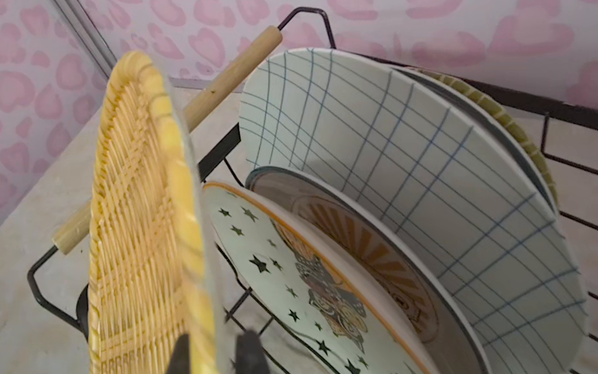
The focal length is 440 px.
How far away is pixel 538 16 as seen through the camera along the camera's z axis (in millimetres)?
450

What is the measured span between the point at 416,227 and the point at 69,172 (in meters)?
0.60

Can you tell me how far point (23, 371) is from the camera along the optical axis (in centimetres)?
48.9

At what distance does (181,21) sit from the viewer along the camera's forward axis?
2.152 feet

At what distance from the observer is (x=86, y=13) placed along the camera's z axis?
0.75 metres

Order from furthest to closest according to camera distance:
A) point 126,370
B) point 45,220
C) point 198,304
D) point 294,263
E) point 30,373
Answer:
point 45,220
point 30,373
point 294,263
point 126,370
point 198,304

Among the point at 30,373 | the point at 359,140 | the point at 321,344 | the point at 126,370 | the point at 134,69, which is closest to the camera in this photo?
the point at 134,69

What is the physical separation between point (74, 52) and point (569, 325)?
0.83m

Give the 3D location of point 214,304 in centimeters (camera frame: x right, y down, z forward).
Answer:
(-1.5, 1.9, 7.8)

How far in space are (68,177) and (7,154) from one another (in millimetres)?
156

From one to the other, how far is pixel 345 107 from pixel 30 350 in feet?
1.54

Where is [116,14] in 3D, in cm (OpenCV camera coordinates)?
(-33.2, -29.2, 71.5)

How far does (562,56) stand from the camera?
472 millimetres

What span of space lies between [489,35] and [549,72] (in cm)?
6.7

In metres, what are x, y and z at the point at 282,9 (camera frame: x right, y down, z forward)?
(-0.023, -0.221, 0.559)

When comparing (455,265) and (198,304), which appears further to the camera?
(455,265)

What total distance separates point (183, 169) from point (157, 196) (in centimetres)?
6.8

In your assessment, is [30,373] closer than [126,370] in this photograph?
No

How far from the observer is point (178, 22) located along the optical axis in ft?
2.17

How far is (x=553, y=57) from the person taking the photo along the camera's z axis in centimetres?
47.7

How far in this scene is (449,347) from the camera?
0.915 ft

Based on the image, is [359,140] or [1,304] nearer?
[359,140]

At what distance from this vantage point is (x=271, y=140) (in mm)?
369
